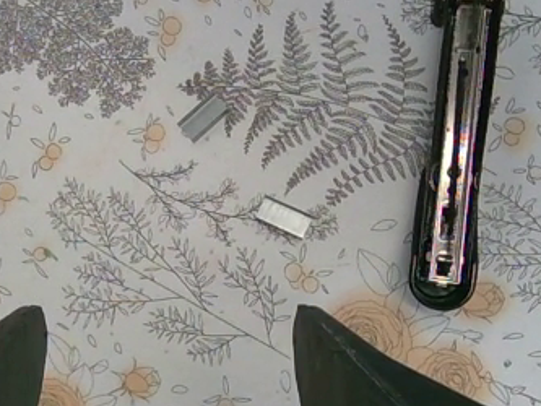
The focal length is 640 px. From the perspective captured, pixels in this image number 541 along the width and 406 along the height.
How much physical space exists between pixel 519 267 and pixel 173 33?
8.33 inches

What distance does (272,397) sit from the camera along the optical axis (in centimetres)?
31.9

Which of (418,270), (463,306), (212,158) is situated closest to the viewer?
(418,270)

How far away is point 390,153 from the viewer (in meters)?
0.33

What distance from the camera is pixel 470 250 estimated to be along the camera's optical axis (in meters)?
0.29

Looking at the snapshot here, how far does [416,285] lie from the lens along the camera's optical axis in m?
0.29

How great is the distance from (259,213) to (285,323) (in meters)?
0.06

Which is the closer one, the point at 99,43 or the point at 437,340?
the point at 437,340

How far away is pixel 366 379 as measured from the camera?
0.10m

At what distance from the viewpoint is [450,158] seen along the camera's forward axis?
29.7 cm

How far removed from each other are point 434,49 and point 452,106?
1.84 inches

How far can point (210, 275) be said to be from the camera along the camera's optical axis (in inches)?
13.01

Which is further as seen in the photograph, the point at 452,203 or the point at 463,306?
the point at 463,306

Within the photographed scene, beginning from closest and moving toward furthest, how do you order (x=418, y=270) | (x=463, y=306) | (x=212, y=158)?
(x=418, y=270) → (x=463, y=306) → (x=212, y=158)

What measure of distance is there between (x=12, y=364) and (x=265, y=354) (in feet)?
0.72

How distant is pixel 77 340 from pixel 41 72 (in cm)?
15.5

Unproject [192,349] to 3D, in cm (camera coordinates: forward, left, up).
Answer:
(32.6, 4.0, -7.6)

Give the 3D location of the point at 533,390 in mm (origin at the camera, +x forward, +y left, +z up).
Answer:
(306, -119, -86)

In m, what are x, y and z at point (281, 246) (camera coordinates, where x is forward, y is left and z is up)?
(0.328, -0.005, -0.022)

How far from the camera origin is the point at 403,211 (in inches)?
12.74

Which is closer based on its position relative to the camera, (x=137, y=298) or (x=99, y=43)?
(x=137, y=298)

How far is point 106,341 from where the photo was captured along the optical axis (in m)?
0.33

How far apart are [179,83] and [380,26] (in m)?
0.11
